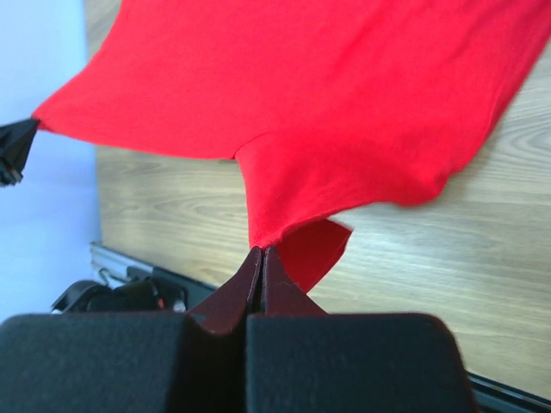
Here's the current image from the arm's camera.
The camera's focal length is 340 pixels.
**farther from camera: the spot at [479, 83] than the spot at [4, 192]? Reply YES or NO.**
NO.

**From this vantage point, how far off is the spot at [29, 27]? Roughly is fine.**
About 666 mm.

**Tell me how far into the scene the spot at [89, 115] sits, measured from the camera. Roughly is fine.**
About 477 mm.

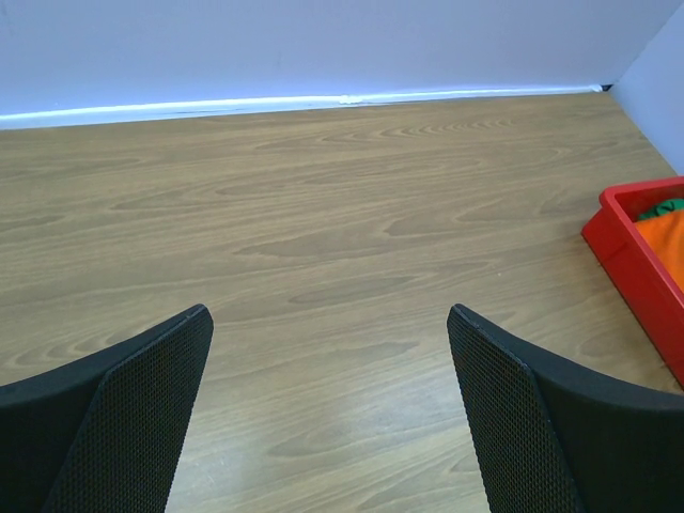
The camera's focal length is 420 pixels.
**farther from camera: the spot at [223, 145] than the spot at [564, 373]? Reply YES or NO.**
YES.

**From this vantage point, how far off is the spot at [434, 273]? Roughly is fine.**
About 518 mm.

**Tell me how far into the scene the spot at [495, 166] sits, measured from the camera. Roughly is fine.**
About 637 mm.

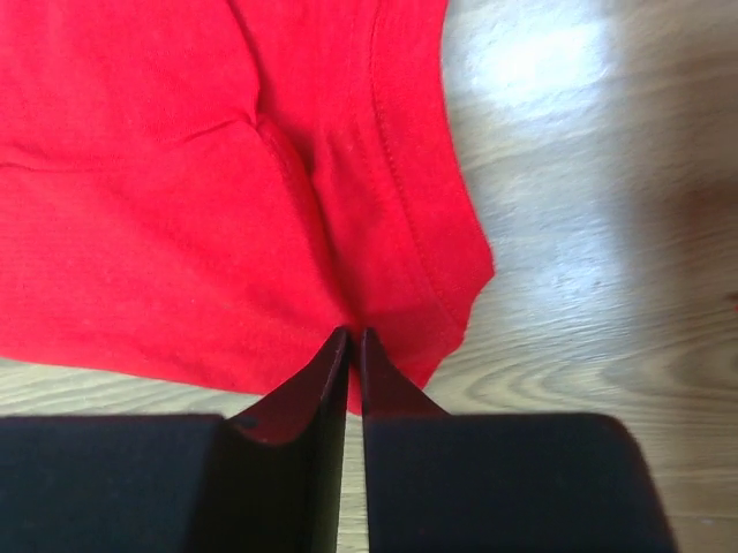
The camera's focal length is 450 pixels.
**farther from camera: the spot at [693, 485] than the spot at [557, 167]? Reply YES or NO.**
YES.

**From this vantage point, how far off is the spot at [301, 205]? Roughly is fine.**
About 150 mm.

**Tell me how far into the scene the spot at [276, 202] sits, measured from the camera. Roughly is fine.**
About 151 mm.

